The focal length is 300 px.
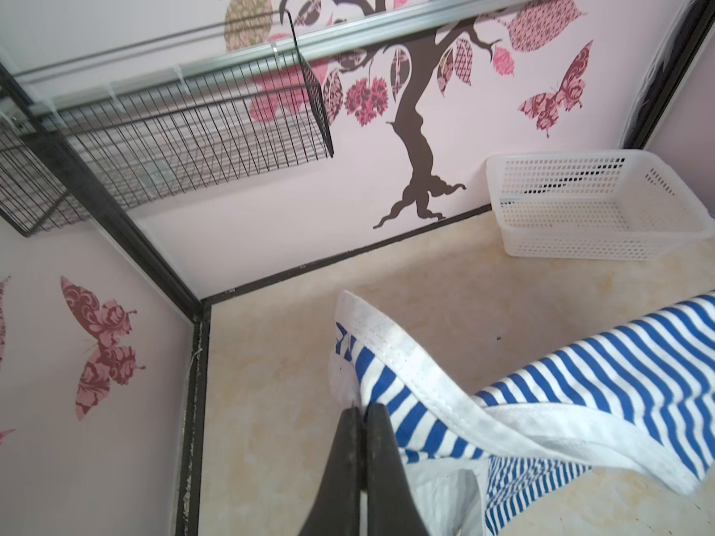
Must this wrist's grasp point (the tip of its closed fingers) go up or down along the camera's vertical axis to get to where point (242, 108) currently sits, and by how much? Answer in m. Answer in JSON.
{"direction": "up", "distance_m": 0.293}

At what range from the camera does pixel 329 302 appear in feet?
2.137

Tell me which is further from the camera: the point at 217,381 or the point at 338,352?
the point at 217,381

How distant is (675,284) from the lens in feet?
1.821

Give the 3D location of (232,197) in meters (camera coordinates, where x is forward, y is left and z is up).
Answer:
(0.590, 0.248, 0.132)

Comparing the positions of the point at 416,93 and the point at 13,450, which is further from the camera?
the point at 416,93

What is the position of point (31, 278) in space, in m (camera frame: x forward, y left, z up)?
(0.370, 0.398, -0.011)

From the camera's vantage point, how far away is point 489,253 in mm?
668

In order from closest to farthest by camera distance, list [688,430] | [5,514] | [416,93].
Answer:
1. [688,430]
2. [5,514]
3. [416,93]

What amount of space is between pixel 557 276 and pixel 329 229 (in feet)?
1.613

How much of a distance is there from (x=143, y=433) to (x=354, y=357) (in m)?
0.538

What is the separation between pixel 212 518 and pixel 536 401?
0.499 meters

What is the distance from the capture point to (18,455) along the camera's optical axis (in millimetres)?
309

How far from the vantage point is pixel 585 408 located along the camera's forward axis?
0.479ft

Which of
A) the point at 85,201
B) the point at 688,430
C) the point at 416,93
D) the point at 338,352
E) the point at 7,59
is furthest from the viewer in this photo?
the point at 416,93

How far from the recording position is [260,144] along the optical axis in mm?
538

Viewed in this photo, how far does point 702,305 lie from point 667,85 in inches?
33.11

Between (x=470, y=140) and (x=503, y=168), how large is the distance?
0.406 feet

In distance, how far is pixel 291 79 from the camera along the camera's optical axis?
47.9cm

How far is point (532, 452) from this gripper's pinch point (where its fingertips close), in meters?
0.081

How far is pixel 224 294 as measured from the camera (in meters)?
0.721

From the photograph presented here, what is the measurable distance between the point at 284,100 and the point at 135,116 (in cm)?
22.2

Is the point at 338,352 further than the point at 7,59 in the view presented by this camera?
No

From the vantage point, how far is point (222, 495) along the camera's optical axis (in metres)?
0.459

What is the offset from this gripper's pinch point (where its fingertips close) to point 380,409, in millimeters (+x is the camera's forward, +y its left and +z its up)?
(-4, -7, 8)

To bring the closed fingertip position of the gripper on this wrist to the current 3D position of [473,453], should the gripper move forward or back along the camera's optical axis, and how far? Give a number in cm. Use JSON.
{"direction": "forward", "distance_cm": 2.2}

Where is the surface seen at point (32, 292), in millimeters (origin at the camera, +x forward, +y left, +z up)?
(366, 393, -27)
